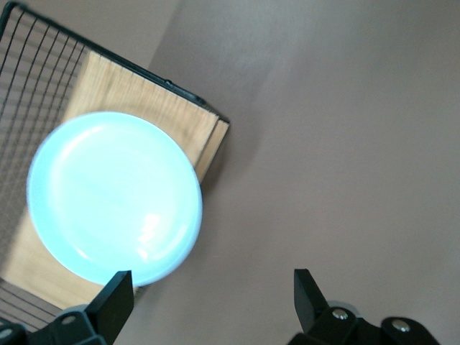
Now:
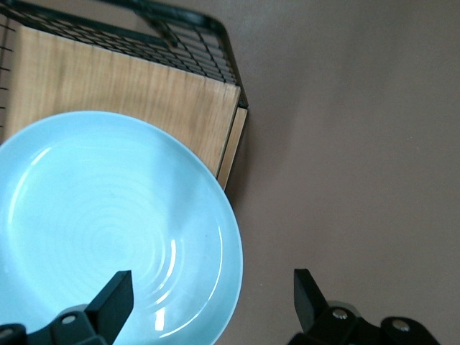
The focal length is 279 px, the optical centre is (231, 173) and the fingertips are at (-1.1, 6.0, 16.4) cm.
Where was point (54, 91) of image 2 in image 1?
[102, 94]
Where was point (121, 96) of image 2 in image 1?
[144, 107]
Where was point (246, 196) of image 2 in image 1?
[219, 187]
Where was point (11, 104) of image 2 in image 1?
[73, 97]
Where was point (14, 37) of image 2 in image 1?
[84, 57]
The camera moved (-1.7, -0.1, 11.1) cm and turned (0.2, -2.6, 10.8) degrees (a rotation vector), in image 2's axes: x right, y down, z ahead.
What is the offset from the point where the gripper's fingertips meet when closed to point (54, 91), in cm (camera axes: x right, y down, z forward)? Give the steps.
Same point in image 1: (102, 94)
Lens distortion: small
With the camera's turn undone = (102, 94) rotated by (-0.2, 2.6, -10.8) degrees = (105, 120)
Shift in x = 105 - 54 = 51 px
Pixels from centre = 105 - 231 = -126 px
Depth = (focal length * move right - pixels from centre * move ahead) / shift = (279 * (-1.7) - (-126) * 11.1) / 51 = (-474.3 - (-1398.6)) / 51 = 924.3 / 51 = 18.1 cm
Right of the camera: about -11.6 cm
Down from the camera: about -5.4 cm
Offset = (right, down, depth) - fingertips = (-11.6, -5.4, 18.1) - (-1.1, 6.0, 16.4) = (-10.5, -11.4, 1.7) cm
Would the fingertips close on that exact spot? no
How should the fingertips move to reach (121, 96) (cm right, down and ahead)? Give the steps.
Same point in image 1: (144, 107)
Lens distortion: small
With the camera's turn undone = (144, 107) rotated by (-0.2, 2.6, -10.8) degrees = (147, 125)
Shift in y = 125 - 96 = 29 px
Pixels from centre = 125 - 173 = -48 px
Depth = (focal length * move down - pixels from centre * move ahead) / shift = (279 * (-0.1) - (-48) * 11.1) / 29 = (-27.9 - (-532.8)) / 29 = 504.9 / 29 = 17.4 cm
Right of the camera = (x - centre x) * depth / focal length = (121 - 231) * 17.4 / 279 = -6.9 cm
Down from the camera = (y - centre y) * depth / focal length = (96 - 173) * 17.4 / 279 = -4.8 cm
Offset = (right, down, depth) - fingertips = (-6.9, -4.8, 17.4) - (-1.1, 6.0, 16.4) = (-5.8, -10.8, 1.0) cm
Would the fingertips close on that exact spot? no
